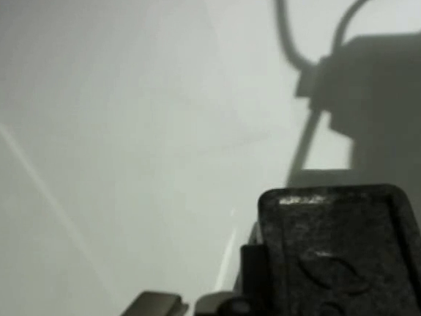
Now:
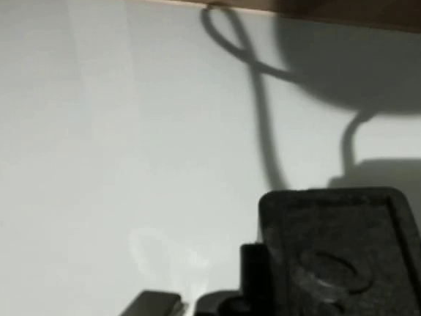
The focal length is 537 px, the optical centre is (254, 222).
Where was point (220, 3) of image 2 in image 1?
out of view
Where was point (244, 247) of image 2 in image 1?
on the gripper
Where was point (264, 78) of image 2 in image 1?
out of view
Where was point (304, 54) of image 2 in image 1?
out of view
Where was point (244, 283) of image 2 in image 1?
on the gripper
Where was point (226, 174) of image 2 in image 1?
out of view
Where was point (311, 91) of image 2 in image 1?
out of view
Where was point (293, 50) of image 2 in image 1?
out of view
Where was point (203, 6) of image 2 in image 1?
out of view
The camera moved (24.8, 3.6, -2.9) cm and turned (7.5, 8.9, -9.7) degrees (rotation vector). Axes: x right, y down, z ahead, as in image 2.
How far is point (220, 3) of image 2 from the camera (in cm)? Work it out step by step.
Same point in image 1: out of view, so can't triangulate
Depth by eye ≈ 50.9 cm
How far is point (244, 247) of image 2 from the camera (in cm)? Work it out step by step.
Same point in image 1: it moves with the camera, so can't triangulate
Depth by eye ≈ 15.9 cm
